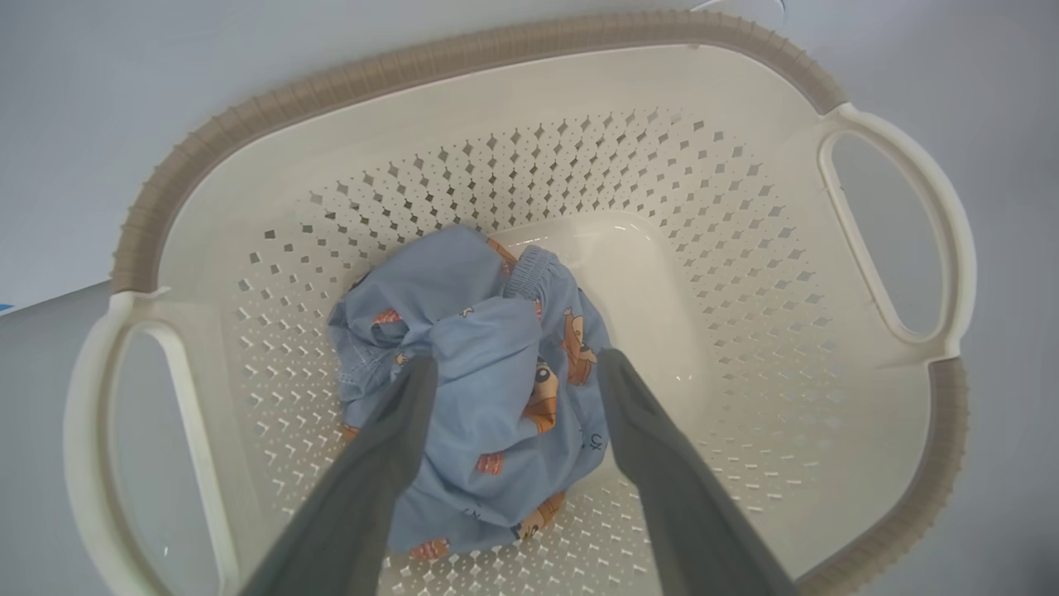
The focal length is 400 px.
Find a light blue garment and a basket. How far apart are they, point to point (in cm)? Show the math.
Light blue garment: at (461, 282), depth: about 23.3 cm
Basket: at (615, 139), depth: about 22.3 cm
Offset across the image: about 11.9 cm
Depth offset = 23.3 - 22.3 = 1.0 cm
Distance = sqrt(offset across the image^2 + depth offset^2) = sqrt(11.9^2 + 1.0^2) = 11.9 cm
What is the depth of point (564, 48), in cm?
16.2
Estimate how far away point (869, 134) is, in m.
0.158
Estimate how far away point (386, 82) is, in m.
0.154
